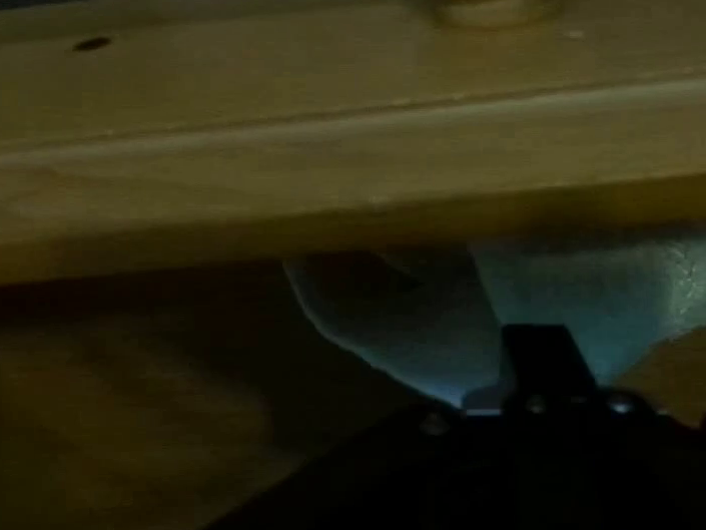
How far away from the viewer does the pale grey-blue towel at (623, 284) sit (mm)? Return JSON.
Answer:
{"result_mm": 166}
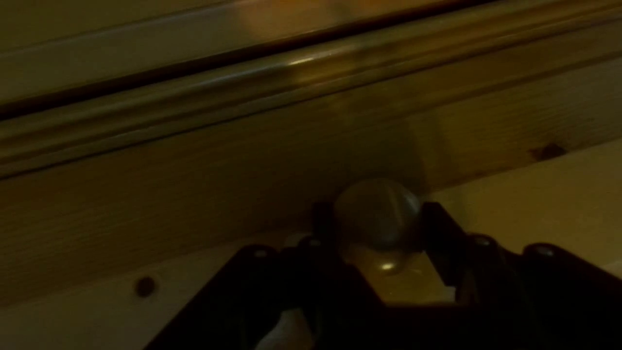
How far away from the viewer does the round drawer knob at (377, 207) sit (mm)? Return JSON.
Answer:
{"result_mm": 159}
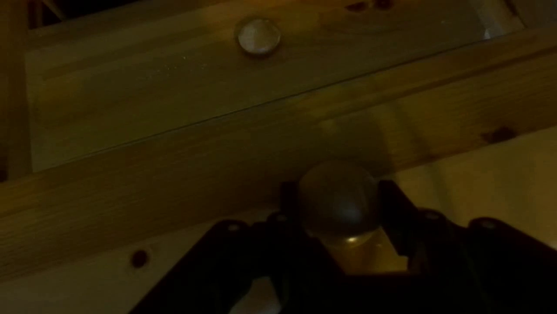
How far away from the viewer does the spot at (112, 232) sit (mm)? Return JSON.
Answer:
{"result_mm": 171}
